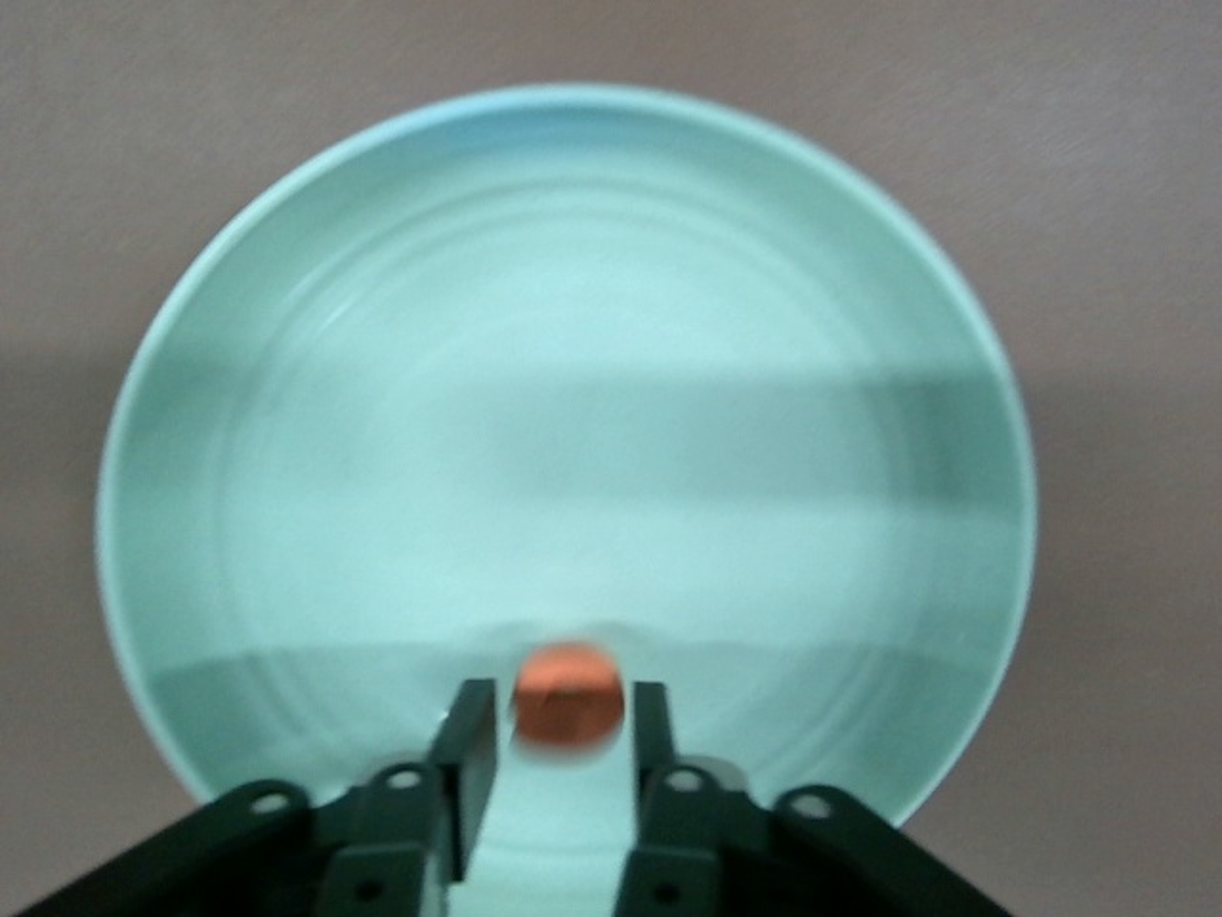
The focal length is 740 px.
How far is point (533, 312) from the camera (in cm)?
16.3
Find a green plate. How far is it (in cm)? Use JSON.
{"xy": [573, 383], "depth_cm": 16.8}
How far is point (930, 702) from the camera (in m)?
0.177
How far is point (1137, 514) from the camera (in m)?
0.190
